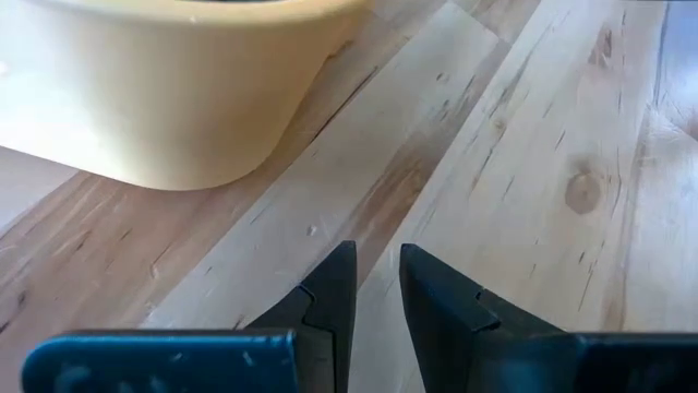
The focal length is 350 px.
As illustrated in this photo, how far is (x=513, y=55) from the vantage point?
191mm

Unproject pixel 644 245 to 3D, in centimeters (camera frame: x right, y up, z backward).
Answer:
(13.8, -2.1, -16.5)

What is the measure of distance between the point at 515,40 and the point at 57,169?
21.6cm

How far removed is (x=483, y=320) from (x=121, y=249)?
94 millimetres

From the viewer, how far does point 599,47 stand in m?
0.224

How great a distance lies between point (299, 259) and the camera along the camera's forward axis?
111mm

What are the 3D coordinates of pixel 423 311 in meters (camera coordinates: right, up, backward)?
(0.017, -0.026, -0.083)

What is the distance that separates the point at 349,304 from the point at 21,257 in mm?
85

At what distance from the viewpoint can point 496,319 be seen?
0.063m

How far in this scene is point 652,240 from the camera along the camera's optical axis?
0.168 m

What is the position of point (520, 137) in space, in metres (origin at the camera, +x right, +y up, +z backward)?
(0.081, 0.030, -0.167)

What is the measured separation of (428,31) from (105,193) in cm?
15.6

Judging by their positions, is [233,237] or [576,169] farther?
[576,169]

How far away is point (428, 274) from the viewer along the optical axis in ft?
0.271

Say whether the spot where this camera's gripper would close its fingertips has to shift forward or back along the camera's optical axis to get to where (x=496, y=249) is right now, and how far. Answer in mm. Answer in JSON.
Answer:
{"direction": "forward", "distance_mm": 27}

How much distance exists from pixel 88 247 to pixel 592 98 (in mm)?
243

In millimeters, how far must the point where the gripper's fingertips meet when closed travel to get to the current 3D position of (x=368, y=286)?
12

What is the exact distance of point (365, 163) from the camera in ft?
0.437

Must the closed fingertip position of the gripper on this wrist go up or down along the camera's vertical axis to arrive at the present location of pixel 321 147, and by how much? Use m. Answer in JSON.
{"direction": "up", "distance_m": 0.038}

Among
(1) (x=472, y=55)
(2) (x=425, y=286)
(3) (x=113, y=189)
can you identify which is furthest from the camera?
(1) (x=472, y=55)

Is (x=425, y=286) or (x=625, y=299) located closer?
(x=425, y=286)

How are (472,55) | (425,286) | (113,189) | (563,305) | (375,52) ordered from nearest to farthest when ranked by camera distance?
(425,286) → (113,189) → (563,305) → (375,52) → (472,55)

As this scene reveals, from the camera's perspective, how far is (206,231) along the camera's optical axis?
0.106 m

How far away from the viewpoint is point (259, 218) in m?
0.112

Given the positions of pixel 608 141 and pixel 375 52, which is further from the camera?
pixel 608 141

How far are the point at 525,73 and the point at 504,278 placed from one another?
0.117m

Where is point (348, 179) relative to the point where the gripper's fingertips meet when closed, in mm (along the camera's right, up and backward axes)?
(-11, 26, -19)
